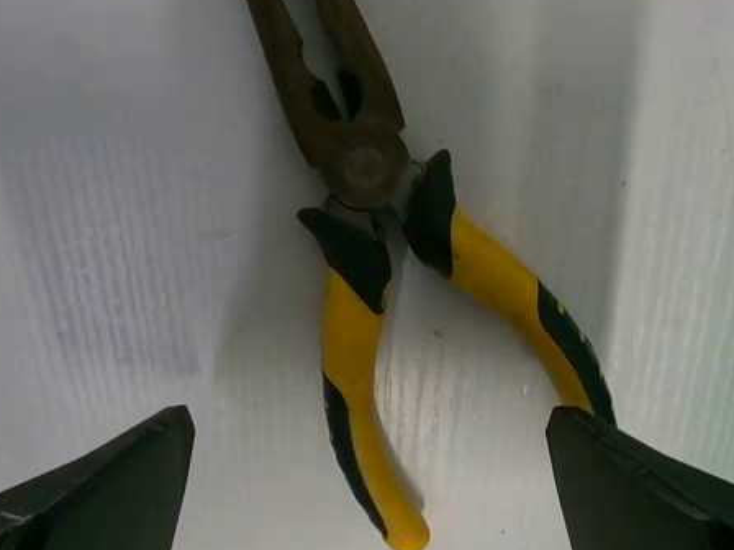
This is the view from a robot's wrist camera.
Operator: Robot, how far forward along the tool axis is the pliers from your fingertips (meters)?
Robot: 0.032 meters
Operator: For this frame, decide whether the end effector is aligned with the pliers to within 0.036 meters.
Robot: no
